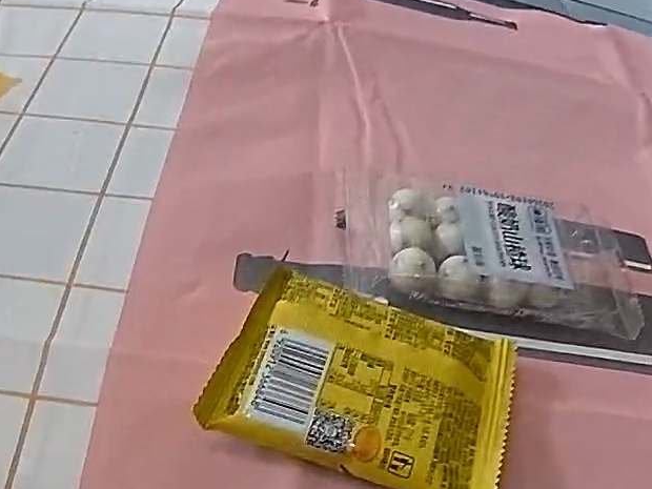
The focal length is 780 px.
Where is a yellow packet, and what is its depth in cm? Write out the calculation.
Location: (333, 378)
Endpoints: (232, 341), (506, 436)
Span in the image = √((506 - 232)² + (436 - 341)²) = 290 px
Actual span ≈ 8.6 cm
Distance from the camera = focal length × actual span / span in the image = 780 × 8.6 / 290 = 23.1 cm
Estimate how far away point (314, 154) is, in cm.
31.9
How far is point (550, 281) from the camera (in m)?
0.273
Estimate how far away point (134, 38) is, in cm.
34.9
